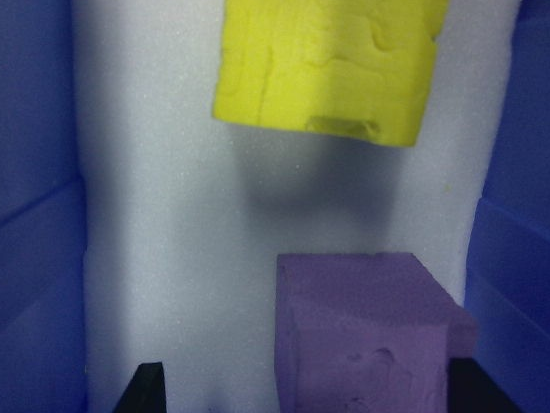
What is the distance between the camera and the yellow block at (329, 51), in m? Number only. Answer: 0.122
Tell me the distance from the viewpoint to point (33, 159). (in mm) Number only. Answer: 152
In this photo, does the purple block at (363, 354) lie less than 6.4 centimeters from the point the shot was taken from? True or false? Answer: False.
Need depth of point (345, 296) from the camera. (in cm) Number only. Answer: 16.6
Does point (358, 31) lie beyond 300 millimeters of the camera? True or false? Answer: False.
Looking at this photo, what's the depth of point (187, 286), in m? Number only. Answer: 0.203
